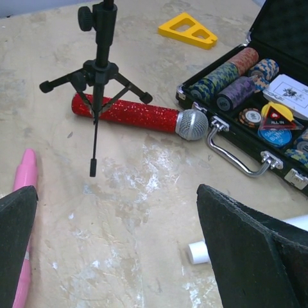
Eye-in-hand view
[request] does the gripper's pointing line pass within 0.02 m of the tripod at (96,71)
A. Yes
B. No
[reply] B. No
[request] Need the left-right offset of the red mic at (129,115) wrt the fingertips.
A. 0.022 m to the left
B. 0.022 m to the right
[reply] B. 0.022 m to the right
[request] At what distance from the camera does the red mic at (129,115) appear?
A. 0.830 m
B. 0.263 m
C. 0.467 m
[reply] C. 0.467 m
[request] Along the gripper's forward direction, how far do the fingertips have left to the tripod at (96,71)?
A. 0.207 m
B. 0.109 m
C. 0.393 m
D. 0.748 m
[reply] A. 0.207 m
